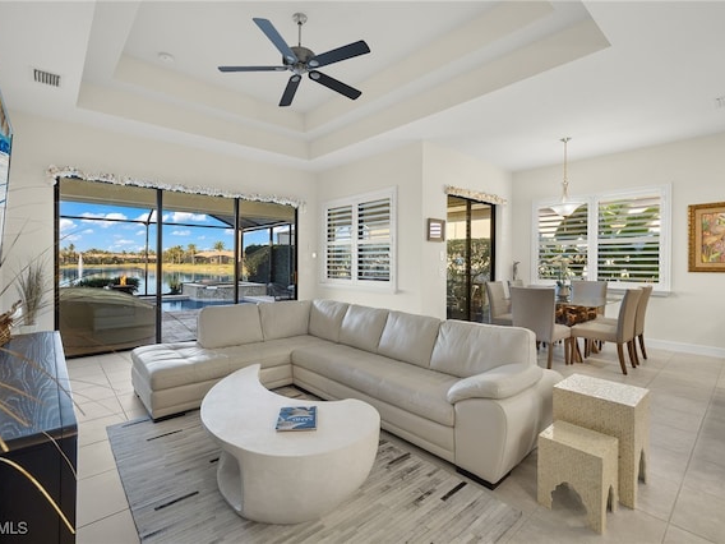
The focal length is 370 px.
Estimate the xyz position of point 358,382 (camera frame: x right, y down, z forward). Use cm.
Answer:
(-4, 86, 285)

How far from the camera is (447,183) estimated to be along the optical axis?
5.39 m

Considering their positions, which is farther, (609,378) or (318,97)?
(318,97)

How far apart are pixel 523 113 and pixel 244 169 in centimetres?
399

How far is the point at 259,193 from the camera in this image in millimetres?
5875

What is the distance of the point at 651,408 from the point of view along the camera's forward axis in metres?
3.29

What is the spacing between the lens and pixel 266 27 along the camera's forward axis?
2.52 meters

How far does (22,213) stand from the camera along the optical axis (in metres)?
4.02

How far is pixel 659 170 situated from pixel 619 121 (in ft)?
5.03

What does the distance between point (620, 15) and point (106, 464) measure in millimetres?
4534

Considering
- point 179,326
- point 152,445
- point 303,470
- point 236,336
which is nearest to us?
point 303,470

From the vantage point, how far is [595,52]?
2.98 meters

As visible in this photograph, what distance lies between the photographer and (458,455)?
7.26 feet

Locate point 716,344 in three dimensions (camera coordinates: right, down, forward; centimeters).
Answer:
(465, 95, 502)

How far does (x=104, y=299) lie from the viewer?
471cm

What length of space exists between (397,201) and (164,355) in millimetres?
3545

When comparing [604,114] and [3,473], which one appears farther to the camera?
[604,114]

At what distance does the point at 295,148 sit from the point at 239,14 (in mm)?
2498

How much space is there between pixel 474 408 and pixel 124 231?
4925mm

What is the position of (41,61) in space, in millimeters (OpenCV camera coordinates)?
(-2684, -1753, 2951)

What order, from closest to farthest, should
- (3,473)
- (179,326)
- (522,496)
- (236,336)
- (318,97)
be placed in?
(3,473) < (522,496) < (236,336) < (318,97) < (179,326)

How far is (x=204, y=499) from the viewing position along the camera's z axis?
1940 mm

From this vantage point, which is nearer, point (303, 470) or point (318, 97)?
point (303, 470)
